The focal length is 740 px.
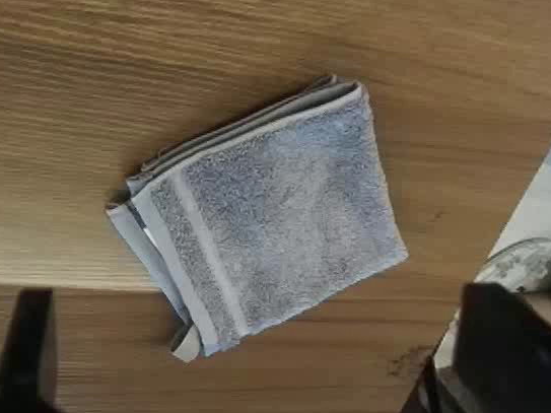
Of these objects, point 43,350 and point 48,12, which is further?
point 48,12

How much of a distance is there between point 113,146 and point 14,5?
106mm

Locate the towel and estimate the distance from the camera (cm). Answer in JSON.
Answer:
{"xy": [280, 214], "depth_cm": 53.0}

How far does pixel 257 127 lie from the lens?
19.22 inches

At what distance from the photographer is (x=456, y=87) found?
1.769 ft

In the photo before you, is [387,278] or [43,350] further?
[387,278]

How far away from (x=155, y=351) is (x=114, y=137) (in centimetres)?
19.2

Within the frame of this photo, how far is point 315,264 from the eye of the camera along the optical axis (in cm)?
56.2

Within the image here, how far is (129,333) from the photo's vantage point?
0.552m

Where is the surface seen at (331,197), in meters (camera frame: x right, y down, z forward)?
(0.037, -0.006, 0.539)

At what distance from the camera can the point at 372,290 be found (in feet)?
2.021

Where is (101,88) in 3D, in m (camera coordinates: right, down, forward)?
(-0.105, -0.072, 0.445)

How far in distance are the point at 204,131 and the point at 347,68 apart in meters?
0.101

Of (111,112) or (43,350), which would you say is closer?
(43,350)

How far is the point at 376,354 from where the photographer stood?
0.664 metres

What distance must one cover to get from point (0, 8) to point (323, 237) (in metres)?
0.275

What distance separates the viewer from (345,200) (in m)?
0.544

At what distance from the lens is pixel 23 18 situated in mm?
409
